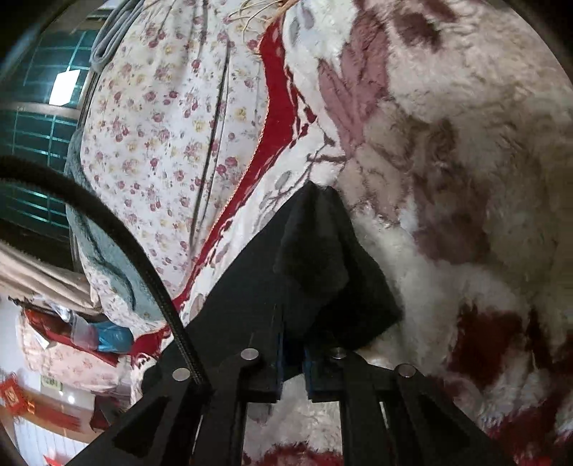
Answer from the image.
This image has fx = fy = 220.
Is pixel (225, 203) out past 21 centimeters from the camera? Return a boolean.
True

